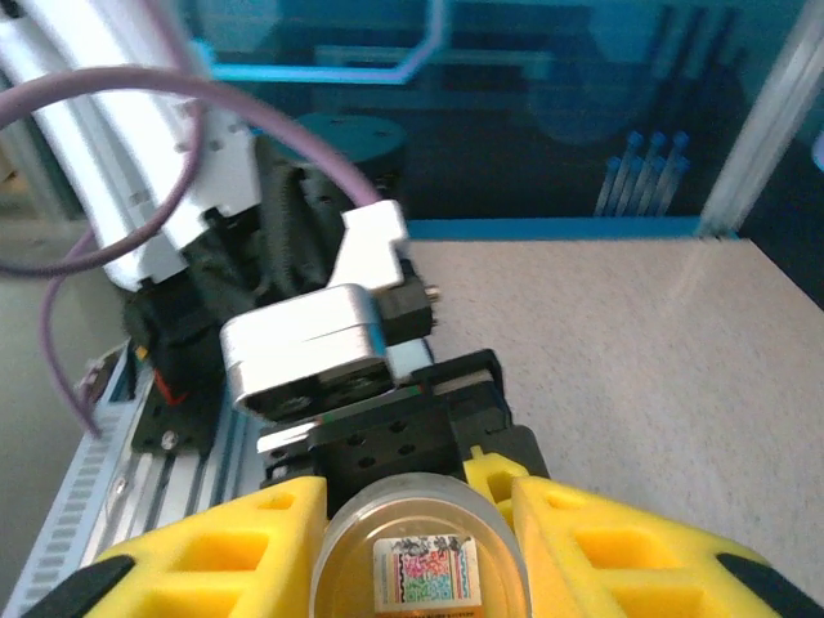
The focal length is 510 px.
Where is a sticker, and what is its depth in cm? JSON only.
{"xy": [428, 578], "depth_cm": 8.4}
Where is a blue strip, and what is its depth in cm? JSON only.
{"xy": [582, 228], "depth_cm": 80.7}
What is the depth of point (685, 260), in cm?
73.8
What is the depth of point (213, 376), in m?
0.49
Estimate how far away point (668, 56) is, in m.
0.66
